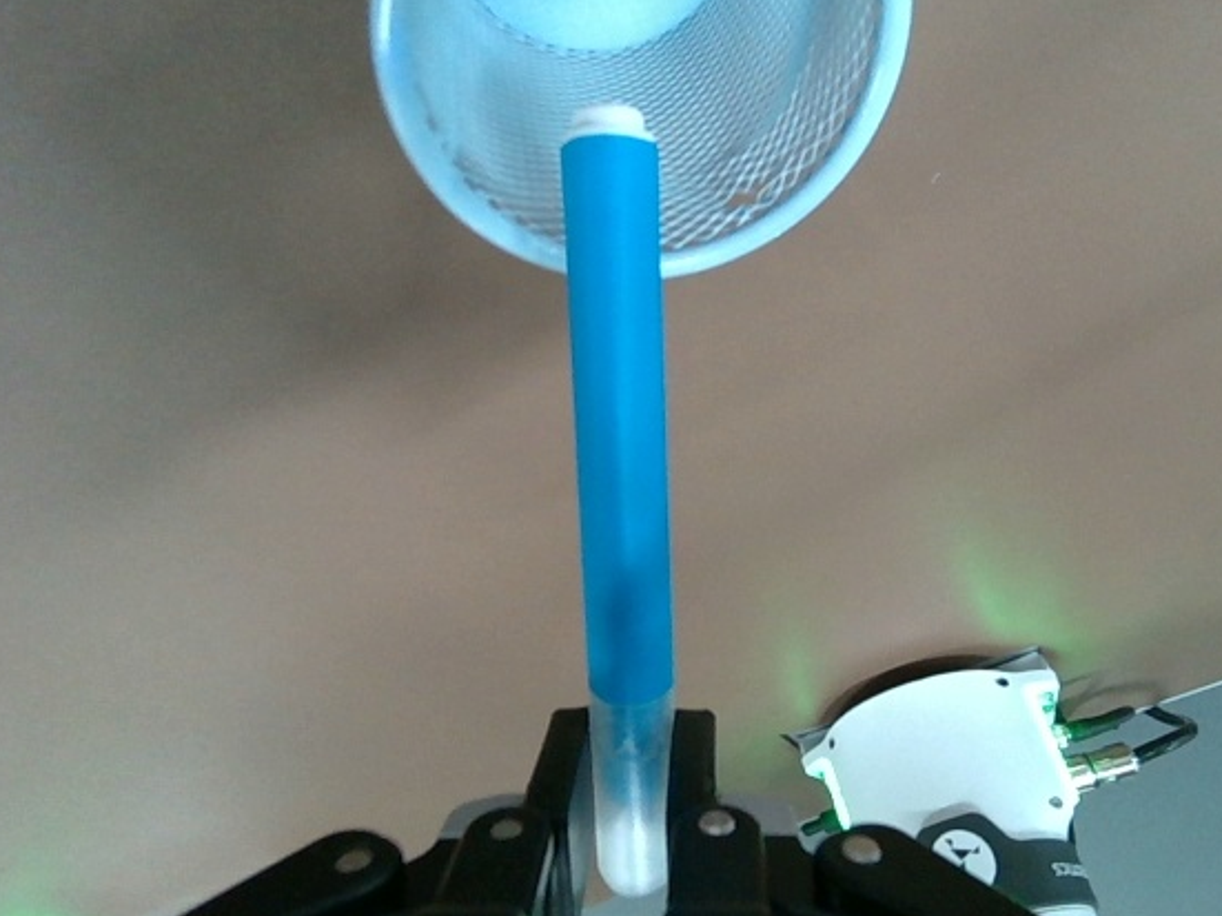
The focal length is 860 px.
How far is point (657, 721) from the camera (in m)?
0.14
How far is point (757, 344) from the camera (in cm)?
32.9
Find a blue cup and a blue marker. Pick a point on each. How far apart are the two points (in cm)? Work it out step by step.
Blue cup: pixel (828, 107), depth ≈ 16.9 cm
Blue marker: pixel (619, 442), depth ≈ 13.3 cm
Offset across the image ≈ 7.6 cm
Depth offset = 16.9 - 13.3 = 3.6 cm
Total distance = √(offset across the image² + depth offset²) = √(7.6² + 3.6²) = 8.4 cm
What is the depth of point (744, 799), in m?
0.70
